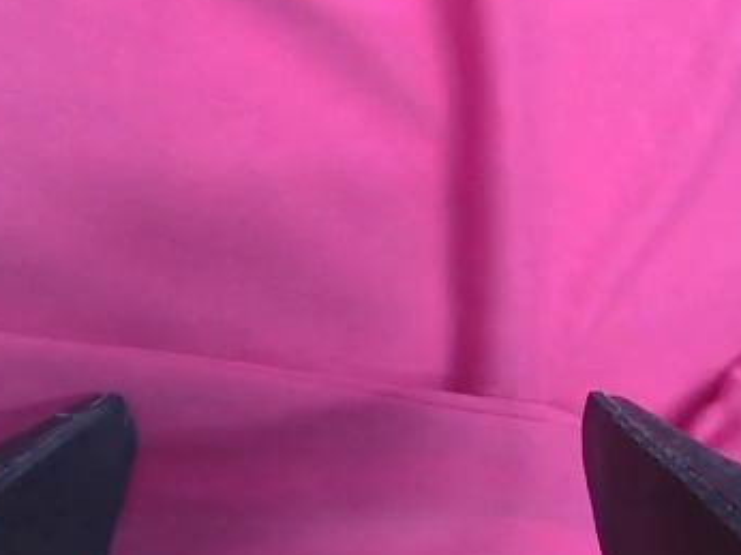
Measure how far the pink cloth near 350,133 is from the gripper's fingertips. 5.8 centimetres.
